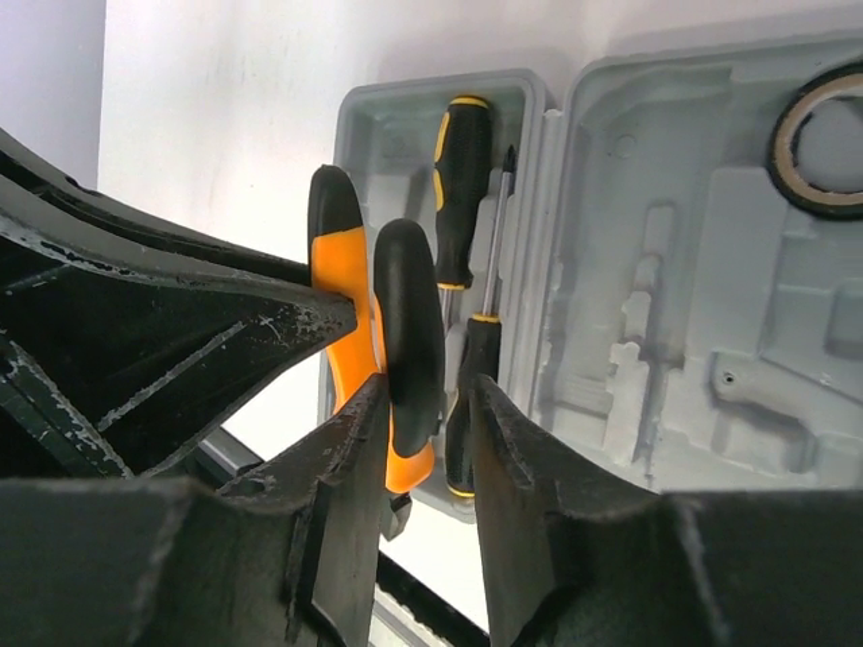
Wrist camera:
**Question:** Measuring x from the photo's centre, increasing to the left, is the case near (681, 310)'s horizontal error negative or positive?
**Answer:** Negative

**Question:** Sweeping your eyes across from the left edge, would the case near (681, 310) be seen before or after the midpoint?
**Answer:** After

